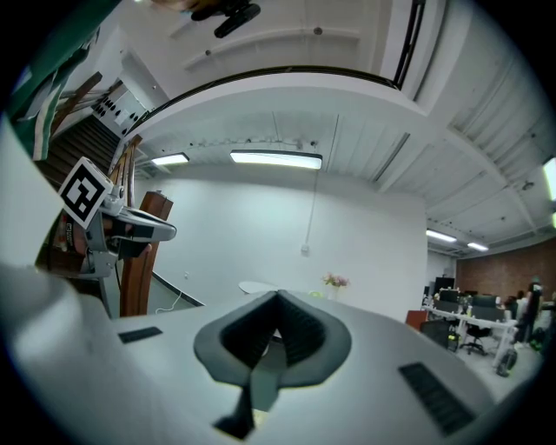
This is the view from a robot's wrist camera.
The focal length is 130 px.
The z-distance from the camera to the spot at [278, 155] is 1.4 m.
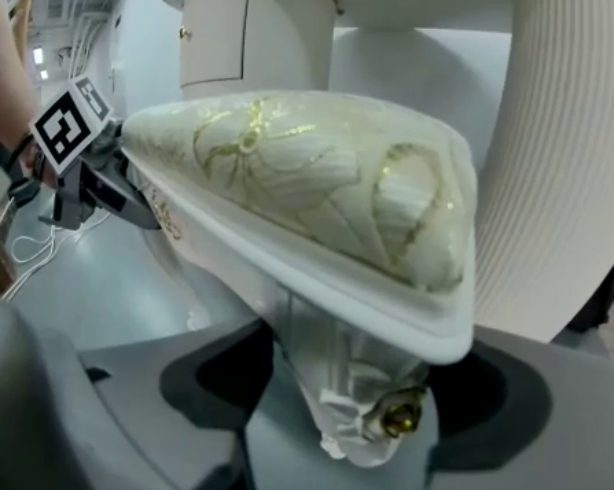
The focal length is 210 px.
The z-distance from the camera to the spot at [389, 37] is 0.4 m.
